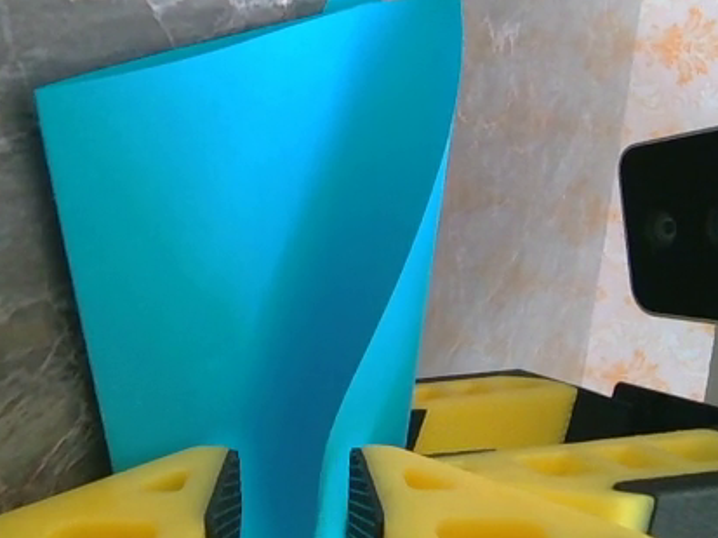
Compare the depth of the spot at (73, 122) and the paper plane seen at (240, 291). Which is farther?
the paper plane seen at (240, 291)
